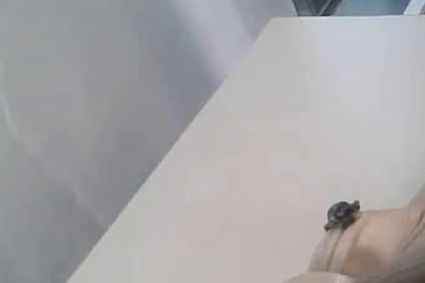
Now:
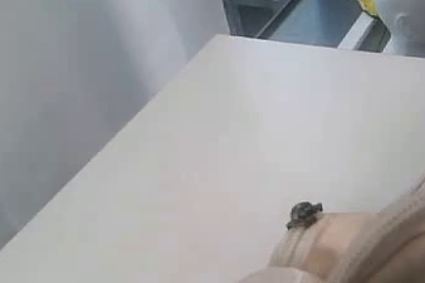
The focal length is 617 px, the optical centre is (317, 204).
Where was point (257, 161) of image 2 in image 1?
[318, 145]
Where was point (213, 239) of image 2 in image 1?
[278, 227]
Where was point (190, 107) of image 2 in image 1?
[253, 95]
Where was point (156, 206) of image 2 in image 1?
[224, 197]
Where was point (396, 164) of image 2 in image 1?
out of view
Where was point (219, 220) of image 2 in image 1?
[283, 207]
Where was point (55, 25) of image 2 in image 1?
[121, 28]
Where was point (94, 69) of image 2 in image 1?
[162, 66]
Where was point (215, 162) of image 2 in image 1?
[278, 149]
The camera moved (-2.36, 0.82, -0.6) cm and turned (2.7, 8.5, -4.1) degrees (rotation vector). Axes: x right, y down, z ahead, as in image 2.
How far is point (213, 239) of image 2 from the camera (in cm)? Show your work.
In image 1: (278, 227)
Lens distortion: small
Corrected for the turn = (278, 227) rotated by (-2.7, -8.5, 4.1) degrees = (182, 251)
Shift in x = 182 - 213 = -31 px
Pixels from centre = 182 - 317 = -135 px
Depth = (focal length × move right - pixels from centre × move ahead) / shift = (617 × (-2.36) - (-135) × (-0.6)) / (-31) = (-1456.12 - 81) / (-31) = -1537.12 / (-31) = 49.6 cm
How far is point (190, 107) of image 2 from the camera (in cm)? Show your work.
In image 1: (253, 95)
Lens distortion: small
Corrected for the turn = (253, 95) rotated by (-2.7, -8.5, 4.1) degrees = (166, 115)
Shift in x = 166 - 190 = -24 px
Pixels from centre = 166 - 317 = -151 px
Depth = (focal length × move right - pixels from centre × move ahead) / shift = (617 × (-2.36) - (-151) × (-0.6)) / (-24) = (-1456.12 - 90.6) / (-24) = -1546.72 / (-24) = 64.4 cm
